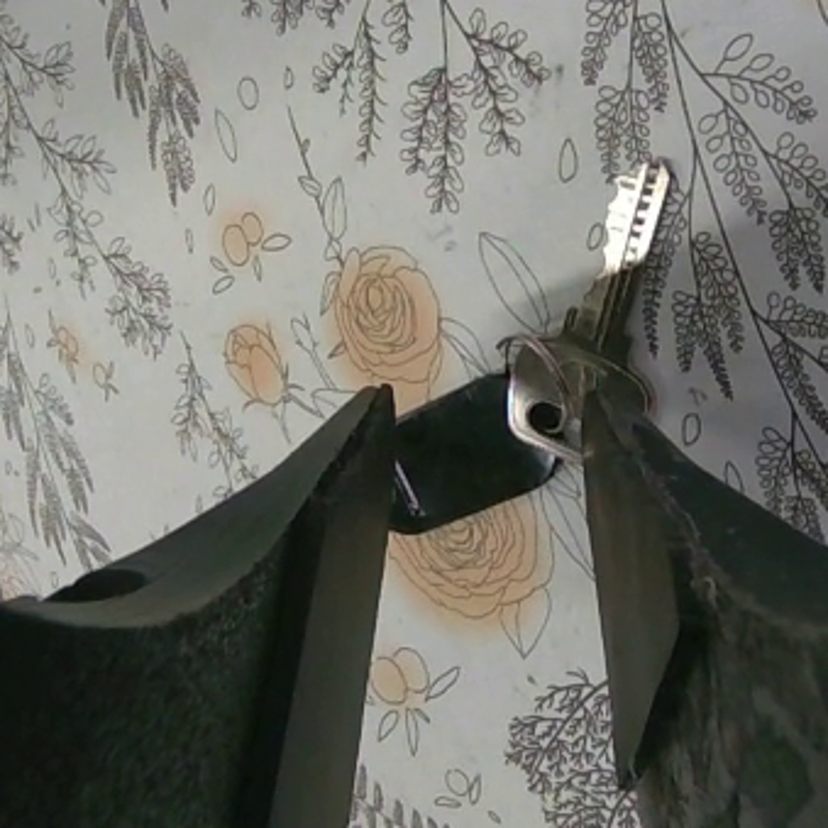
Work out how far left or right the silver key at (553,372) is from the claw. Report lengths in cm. right: 1.0 cm
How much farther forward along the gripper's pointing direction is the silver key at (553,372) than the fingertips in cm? 1.0 cm
